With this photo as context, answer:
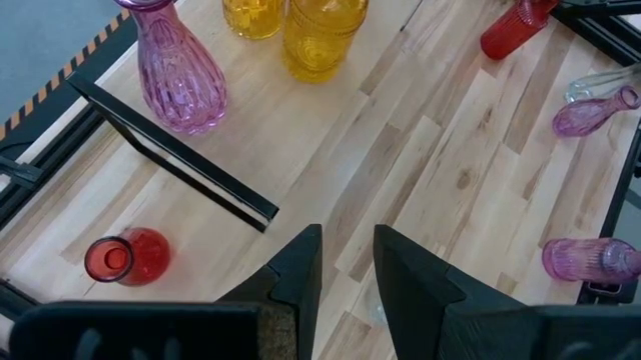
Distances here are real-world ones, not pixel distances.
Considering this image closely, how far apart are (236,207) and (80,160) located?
0.676 feet

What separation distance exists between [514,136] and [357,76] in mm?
354

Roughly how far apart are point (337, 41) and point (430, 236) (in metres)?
0.320

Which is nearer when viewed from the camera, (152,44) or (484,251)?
(152,44)

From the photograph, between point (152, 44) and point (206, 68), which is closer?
point (152, 44)

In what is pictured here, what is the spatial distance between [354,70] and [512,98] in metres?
0.371

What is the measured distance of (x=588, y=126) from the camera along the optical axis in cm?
51.9

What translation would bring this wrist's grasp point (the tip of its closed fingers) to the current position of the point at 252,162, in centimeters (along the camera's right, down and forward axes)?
(-7.5, -3.8, 19.6)

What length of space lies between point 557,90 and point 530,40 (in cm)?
10.7

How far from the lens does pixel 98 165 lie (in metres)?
0.413

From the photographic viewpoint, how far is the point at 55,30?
4.071 feet

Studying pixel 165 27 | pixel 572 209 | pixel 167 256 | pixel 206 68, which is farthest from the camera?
pixel 572 209

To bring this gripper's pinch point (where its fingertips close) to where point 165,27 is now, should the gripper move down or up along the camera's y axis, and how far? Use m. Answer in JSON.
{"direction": "up", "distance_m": 0.118}

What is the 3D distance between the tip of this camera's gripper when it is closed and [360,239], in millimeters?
358

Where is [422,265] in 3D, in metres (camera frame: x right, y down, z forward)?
(0.023, 0.019, 0.075)

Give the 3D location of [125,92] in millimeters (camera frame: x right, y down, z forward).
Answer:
(-178, -82, 291)

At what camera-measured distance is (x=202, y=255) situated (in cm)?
41.5

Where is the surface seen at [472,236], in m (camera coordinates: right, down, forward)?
(0.229, 0.082, 0.494)

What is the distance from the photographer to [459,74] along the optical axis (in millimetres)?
553

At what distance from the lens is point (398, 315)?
3.28 inches

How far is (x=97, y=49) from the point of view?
123.7 centimetres

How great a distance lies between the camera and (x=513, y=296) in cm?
48.6

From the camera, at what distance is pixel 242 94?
12.47 inches

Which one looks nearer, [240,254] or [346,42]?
[346,42]

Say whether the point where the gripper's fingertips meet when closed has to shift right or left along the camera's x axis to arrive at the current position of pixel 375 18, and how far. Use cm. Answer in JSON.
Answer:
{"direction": "right", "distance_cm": 5.0}

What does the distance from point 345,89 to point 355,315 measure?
0.294 meters

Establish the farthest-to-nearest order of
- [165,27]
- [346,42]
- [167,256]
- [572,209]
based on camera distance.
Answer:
[572,209]
[167,256]
[346,42]
[165,27]
